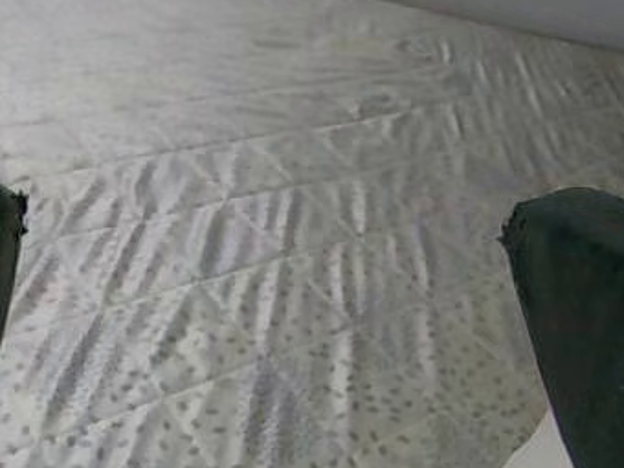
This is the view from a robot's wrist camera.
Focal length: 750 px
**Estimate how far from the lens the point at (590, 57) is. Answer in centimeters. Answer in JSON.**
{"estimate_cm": 129.0}

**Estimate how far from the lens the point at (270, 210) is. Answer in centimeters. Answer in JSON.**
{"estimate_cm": 75.1}

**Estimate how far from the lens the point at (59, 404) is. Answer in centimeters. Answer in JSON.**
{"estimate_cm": 51.1}

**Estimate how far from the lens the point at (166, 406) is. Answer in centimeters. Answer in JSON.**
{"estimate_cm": 53.5}

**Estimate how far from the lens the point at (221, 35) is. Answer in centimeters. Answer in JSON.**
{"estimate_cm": 104.1}

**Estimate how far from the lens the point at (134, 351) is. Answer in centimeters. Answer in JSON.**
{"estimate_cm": 56.6}

